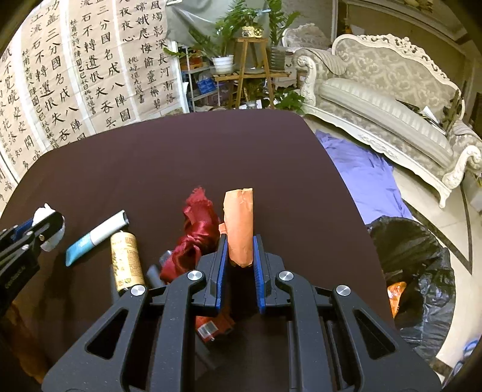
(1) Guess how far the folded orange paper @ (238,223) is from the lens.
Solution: 0.114 m
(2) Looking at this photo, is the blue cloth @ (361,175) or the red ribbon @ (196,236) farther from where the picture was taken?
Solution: the blue cloth
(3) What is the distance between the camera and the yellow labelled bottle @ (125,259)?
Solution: 0.112 m
